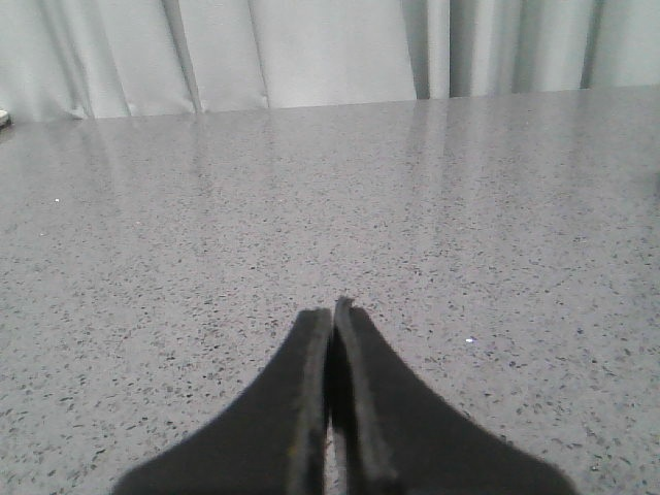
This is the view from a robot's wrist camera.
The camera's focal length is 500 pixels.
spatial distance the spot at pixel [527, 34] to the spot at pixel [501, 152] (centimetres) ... 29.9
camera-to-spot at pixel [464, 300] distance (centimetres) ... 25.7
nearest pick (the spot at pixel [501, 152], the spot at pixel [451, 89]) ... spot at pixel [501, 152]
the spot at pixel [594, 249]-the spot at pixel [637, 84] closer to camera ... spot at pixel [594, 249]
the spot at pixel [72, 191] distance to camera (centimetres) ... 43.7
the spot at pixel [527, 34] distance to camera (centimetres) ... 67.0
